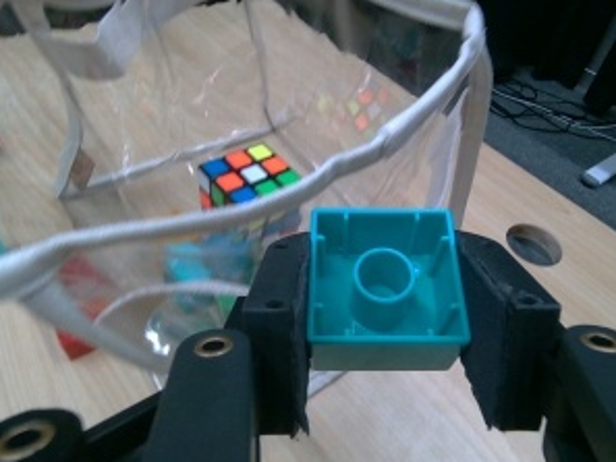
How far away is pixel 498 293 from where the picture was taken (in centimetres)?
7.3

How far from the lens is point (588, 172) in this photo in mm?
1432

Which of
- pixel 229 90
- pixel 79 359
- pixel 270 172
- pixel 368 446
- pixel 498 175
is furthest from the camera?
pixel 229 90

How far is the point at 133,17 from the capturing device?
25.7 cm

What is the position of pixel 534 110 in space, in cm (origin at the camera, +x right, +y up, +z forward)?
(89.3, 47.6, 171.7)

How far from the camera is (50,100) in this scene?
0.462 metres

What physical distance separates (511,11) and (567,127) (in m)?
0.492

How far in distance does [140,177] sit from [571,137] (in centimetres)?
169.5

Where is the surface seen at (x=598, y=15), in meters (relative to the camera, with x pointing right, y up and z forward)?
(1.142, 0.850, 1.688)

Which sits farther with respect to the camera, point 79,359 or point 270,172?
point 270,172

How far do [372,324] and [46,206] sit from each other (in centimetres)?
35.3

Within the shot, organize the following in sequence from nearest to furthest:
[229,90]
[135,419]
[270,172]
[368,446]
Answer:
[135,419]
[368,446]
[270,172]
[229,90]

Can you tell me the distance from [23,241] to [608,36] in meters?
2.131

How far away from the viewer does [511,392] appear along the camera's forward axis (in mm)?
71

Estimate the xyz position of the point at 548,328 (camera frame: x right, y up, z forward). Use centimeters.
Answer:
(3.8, -1.5, 6.8)

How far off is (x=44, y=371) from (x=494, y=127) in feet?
5.446

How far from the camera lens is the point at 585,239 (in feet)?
1.277

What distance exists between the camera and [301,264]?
0.088 metres

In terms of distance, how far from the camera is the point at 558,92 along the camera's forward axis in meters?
1.833

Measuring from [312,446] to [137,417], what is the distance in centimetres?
21.6

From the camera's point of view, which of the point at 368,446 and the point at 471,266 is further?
the point at 368,446

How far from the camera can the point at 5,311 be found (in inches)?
11.83

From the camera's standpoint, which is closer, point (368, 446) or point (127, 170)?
point (368, 446)
